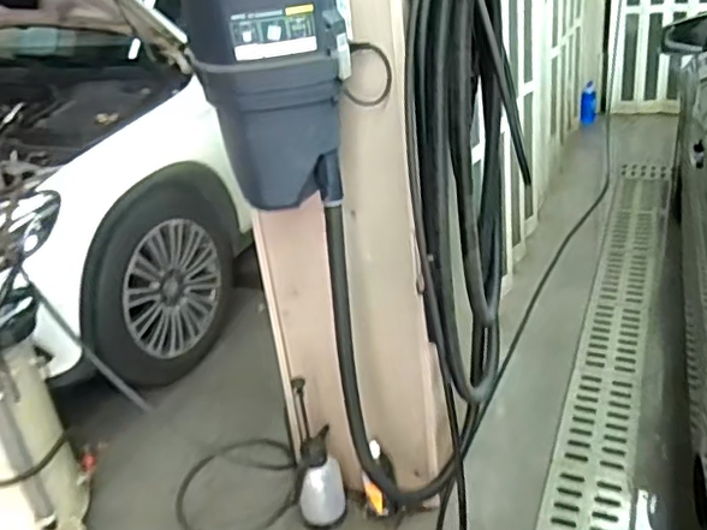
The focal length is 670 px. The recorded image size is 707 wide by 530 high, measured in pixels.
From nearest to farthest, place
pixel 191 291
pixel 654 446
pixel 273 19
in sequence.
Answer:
pixel 273 19 < pixel 654 446 < pixel 191 291

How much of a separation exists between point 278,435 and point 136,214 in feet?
3.021

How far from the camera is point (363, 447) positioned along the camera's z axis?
5.467 ft

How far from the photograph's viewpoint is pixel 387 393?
5.909 feet

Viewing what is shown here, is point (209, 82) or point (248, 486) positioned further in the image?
point (248, 486)

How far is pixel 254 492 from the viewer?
2106 mm

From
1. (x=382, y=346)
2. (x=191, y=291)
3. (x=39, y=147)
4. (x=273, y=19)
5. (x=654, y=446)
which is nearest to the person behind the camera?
(x=273, y=19)

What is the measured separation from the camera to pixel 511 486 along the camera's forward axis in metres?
2.426

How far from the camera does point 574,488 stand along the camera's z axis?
1.985m

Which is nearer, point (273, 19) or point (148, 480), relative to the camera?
point (273, 19)

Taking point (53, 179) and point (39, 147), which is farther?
point (39, 147)

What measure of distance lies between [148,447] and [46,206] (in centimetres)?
85.5

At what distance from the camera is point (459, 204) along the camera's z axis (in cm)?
136.2

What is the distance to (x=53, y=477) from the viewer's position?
1898 mm

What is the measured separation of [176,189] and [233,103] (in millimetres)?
1394

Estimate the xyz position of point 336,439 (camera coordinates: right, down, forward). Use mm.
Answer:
(-46, 510, 1981)

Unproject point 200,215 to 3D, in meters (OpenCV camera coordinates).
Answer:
(-0.595, -0.197, 2.707)

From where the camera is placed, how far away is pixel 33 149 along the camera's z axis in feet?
8.200

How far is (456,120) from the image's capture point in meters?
1.314

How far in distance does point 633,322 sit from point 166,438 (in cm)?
187.7

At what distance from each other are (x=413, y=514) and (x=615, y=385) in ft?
3.058

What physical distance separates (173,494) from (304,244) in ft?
3.230

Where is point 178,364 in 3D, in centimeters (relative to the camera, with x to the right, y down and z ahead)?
(-68.9, 39.6, 275.3)
